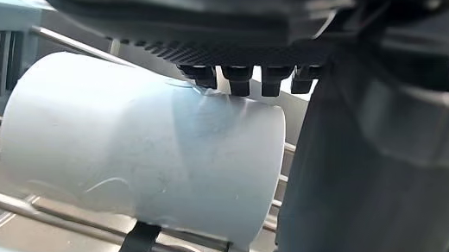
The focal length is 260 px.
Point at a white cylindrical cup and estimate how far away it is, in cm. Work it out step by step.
Location: (102, 135)
Edge pixels: (5, 113), (277, 177)
Span in pixels = √((277 − 5)² + (177 − 113)²) = 279 px
Real span ≈ 10.9 cm
Distance = focal length × real span ÷ span in pixels = 260 × 10.9 ÷ 279 = 10.2 cm
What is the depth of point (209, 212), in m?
0.106
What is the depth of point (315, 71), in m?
0.091
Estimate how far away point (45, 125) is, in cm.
10.0
